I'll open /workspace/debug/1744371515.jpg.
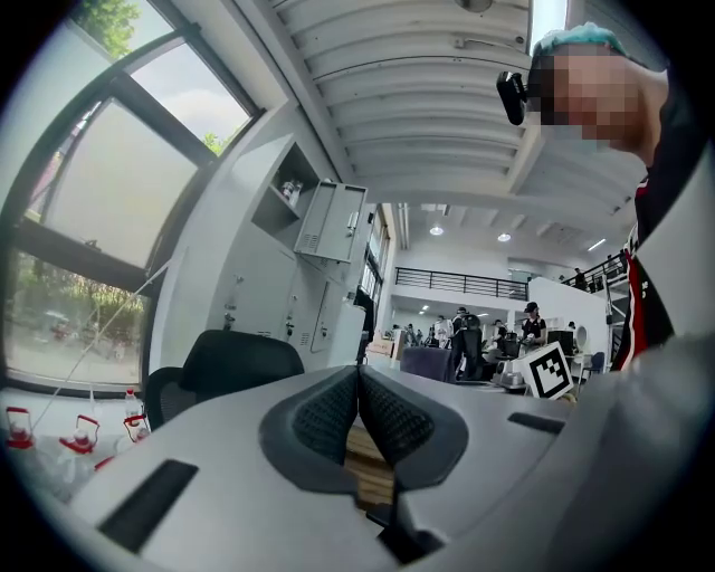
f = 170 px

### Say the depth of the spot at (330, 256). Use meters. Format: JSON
{"value_m": 0.7}

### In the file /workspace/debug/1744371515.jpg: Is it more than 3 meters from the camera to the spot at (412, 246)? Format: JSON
{"value": true}

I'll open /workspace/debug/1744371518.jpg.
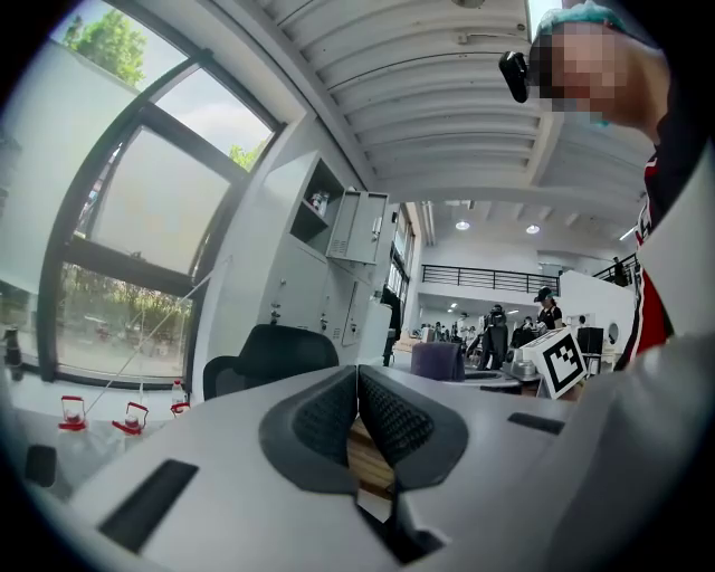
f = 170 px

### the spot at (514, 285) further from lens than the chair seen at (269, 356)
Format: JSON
{"value": true}

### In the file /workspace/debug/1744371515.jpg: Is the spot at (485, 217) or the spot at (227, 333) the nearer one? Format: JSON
{"value": "spot at (227, 333)"}

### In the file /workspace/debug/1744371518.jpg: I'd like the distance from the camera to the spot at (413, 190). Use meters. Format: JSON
{"value_m": 1.9}

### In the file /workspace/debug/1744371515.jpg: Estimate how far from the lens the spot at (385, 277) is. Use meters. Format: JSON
{"value_m": 5.8}

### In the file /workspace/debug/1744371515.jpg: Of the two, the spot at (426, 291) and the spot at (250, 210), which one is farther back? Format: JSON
{"value": "spot at (426, 291)"}

